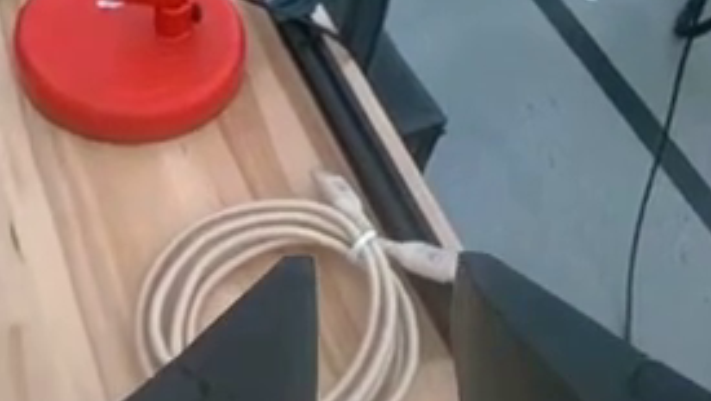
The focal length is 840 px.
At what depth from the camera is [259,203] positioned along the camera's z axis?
497 mm

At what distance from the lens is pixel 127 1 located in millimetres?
500

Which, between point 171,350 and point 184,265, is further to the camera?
point 184,265

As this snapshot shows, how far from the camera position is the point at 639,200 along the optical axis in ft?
5.49

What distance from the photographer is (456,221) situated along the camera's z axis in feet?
5.12

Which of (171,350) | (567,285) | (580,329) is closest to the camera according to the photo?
(580,329)

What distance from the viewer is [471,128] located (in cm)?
169.3

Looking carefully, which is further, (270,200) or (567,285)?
(567,285)

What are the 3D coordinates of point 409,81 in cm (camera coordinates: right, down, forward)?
(6.7, -15.0, 105.5)

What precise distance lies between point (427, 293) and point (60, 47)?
26.8cm

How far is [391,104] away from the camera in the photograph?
1029 millimetres

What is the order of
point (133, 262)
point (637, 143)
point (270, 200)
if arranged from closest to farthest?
point (133, 262), point (270, 200), point (637, 143)

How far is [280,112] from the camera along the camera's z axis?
21.35 inches

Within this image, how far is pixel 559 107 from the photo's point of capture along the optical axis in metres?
1.77

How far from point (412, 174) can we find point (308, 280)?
434 millimetres

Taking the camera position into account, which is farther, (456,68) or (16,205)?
(456,68)

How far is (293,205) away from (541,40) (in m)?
1.49

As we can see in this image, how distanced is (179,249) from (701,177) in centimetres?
149.8

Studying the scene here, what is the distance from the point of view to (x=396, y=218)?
19.68 inches

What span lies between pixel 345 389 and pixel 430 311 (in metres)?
0.07

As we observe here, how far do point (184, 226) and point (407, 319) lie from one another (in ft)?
0.45

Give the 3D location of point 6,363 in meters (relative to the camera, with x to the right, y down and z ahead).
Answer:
(-0.177, 0.082, 0.421)

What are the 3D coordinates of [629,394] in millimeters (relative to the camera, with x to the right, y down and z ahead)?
(22, 16, 71)
